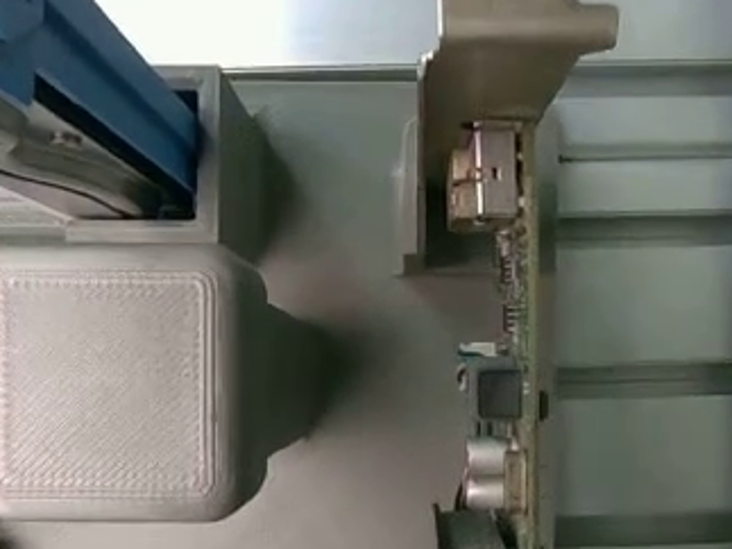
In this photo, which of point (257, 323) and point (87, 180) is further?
point (87, 180)

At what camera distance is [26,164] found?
0.15 m

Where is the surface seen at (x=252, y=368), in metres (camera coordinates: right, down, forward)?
(-0.012, 0.010, 0.098)

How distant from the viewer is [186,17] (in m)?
0.25

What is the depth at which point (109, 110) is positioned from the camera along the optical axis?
150mm

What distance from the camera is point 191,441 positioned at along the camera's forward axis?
9.0cm

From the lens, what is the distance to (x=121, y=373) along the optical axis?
0.09 meters

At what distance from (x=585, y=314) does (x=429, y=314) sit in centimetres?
4.2

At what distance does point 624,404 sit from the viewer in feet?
0.75

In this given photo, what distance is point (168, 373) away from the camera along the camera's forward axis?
9.1 cm

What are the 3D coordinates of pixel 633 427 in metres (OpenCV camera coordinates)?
(0.071, 0.040, 0.229)

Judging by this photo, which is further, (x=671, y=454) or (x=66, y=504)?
(x=671, y=454)

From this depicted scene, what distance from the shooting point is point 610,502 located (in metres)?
0.23

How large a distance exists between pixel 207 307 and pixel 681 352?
170 mm

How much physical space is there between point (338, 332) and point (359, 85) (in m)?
0.07

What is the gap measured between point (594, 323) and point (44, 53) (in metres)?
0.16

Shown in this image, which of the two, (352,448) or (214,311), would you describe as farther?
(352,448)
